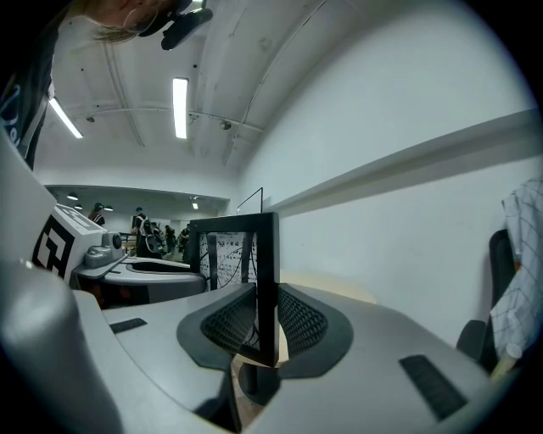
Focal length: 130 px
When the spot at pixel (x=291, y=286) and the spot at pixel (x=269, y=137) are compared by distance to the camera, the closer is the spot at pixel (x=291, y=286).
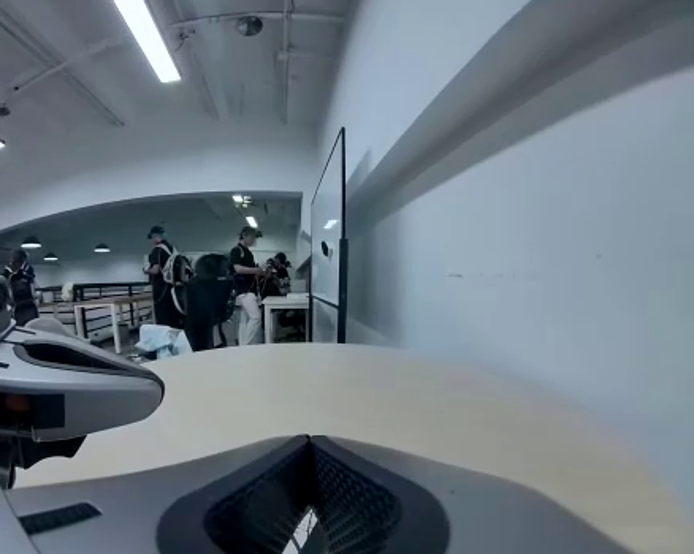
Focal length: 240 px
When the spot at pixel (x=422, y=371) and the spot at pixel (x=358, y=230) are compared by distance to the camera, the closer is the spot at pixel (x=422, y=371).
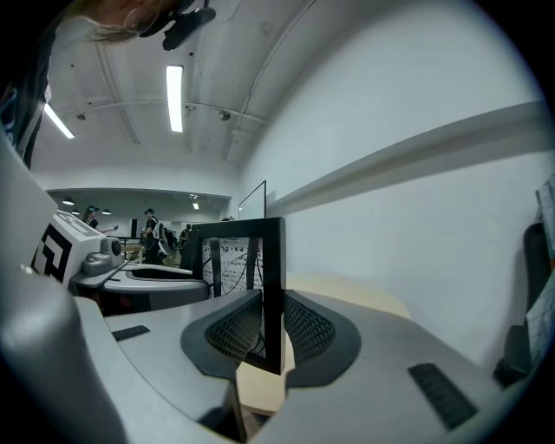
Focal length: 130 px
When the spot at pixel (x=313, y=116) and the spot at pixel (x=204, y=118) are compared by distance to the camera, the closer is the spot at pixel (x=313, y=116).
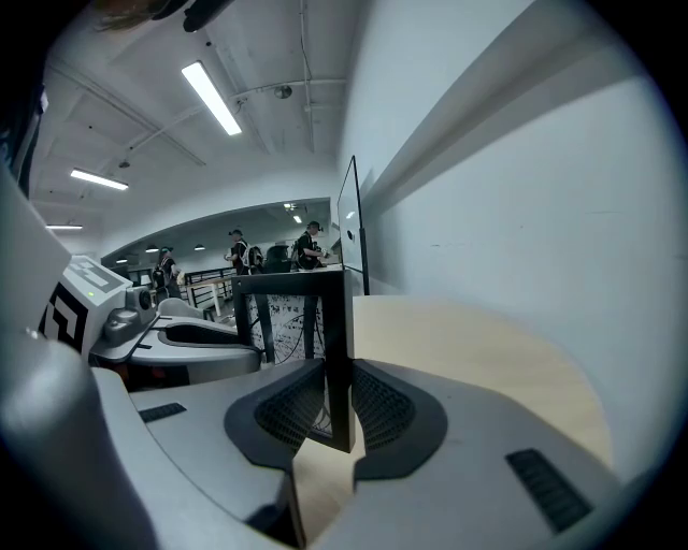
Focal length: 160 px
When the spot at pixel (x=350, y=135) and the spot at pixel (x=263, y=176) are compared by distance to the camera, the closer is the spot at pixel (x=350, y=135).
